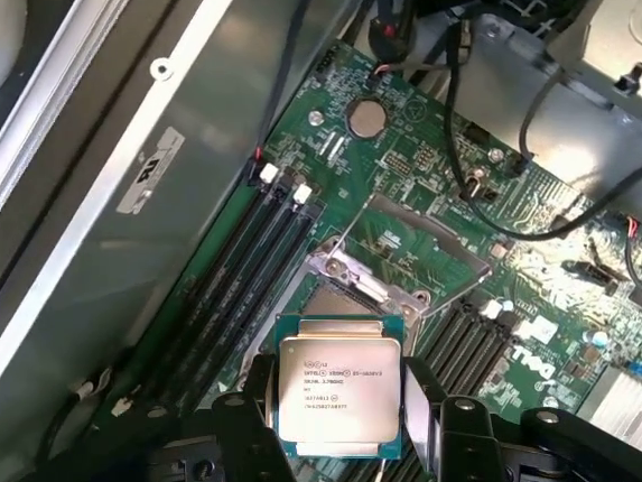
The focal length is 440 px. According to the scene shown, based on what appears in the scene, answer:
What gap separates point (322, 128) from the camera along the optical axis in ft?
0.81

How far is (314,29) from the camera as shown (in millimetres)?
214

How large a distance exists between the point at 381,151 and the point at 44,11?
0.22m

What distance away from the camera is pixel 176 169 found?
15.5 centimetres

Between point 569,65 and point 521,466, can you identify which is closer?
point 521,466

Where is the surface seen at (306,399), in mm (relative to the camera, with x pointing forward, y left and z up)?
(139, 5, -50)

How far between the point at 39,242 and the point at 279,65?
5.44 inches

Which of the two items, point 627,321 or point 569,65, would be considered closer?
point 569,65

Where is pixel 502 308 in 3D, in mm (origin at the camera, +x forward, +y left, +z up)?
(231, -94, -35)

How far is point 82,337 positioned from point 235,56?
0.12 meters

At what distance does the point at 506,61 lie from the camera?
0.26 m

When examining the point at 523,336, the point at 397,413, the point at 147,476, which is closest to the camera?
the point at 147,476

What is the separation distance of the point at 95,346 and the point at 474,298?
18.5 cm

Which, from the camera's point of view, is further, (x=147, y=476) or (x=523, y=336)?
(x=523, y=336)

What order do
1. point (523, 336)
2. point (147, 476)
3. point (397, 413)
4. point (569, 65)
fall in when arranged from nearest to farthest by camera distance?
1. point (147, 476)
2. point (397, 413)
3. point (569, 65)
4. point (523, 336)

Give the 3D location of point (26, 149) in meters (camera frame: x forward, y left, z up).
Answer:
(0.268, 0.185, 0.057)

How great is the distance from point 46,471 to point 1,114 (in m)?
0.27

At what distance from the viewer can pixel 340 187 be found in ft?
0.81

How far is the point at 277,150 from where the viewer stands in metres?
0.25

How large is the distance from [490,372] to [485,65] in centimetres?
17.6

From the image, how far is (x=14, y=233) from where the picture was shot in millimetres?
92

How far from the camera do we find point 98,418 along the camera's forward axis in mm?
247

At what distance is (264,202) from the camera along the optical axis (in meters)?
0.24
